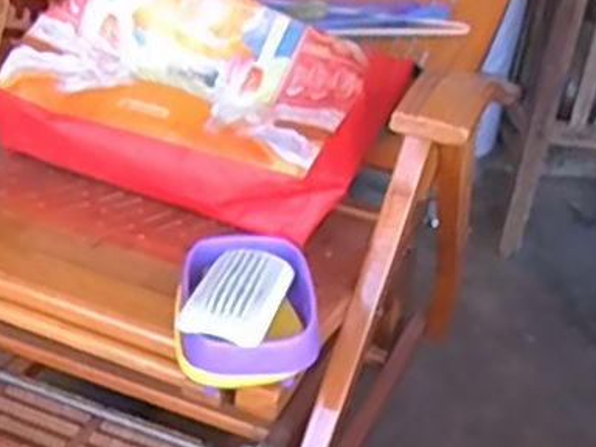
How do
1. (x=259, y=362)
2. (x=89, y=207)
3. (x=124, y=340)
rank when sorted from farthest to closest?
(x=89, y=207), (x=124, y=340), (x=259, y=362)

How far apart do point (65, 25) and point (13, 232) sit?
0.268m

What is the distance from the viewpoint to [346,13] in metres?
1.289

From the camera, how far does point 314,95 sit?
41.77 inches

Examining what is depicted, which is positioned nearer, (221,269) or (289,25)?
(221,269)

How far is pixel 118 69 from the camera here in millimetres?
1077

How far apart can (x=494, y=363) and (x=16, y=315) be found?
3.050ft

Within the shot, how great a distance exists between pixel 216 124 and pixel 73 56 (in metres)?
0.194

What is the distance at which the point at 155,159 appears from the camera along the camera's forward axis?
103.7cm

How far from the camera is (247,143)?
3.304 ft

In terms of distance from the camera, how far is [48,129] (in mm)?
1033

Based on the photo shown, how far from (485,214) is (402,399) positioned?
0.699m

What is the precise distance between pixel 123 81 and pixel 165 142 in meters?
0.103

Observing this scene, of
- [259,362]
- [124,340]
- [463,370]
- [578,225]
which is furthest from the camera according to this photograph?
[578,225]

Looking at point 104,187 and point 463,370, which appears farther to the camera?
point 463,370

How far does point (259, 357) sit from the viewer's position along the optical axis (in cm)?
70.0

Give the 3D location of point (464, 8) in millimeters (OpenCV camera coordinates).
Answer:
(232, -299, 1346)

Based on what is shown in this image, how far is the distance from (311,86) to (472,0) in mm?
405

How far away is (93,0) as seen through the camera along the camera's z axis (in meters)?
1.079

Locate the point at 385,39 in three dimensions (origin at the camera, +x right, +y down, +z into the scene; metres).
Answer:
(0.117, -0.247, 1.287)

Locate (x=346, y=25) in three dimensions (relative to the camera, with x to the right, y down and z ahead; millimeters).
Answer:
(64, -264, 1275)

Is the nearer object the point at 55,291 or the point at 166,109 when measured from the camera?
the point at 55,291

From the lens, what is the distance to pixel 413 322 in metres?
1.401
